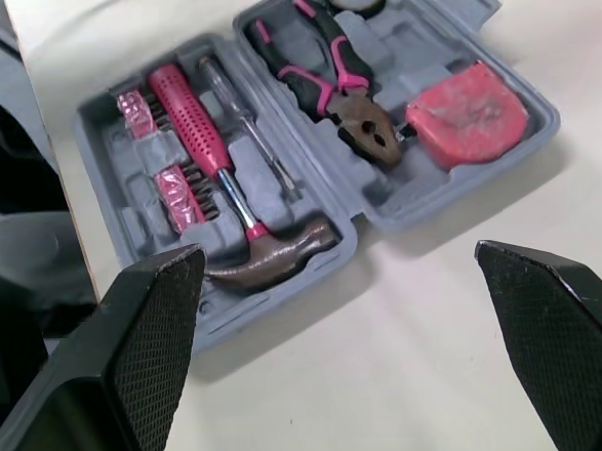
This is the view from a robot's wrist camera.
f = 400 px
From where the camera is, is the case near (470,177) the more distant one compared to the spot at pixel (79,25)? No
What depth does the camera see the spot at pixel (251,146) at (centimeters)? 24.5 cm
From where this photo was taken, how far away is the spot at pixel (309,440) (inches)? 7.4 in
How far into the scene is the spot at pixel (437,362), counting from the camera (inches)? 7.5 in
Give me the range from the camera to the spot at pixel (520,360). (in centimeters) 8.3 cm
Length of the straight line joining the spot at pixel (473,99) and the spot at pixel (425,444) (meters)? 0.178 m
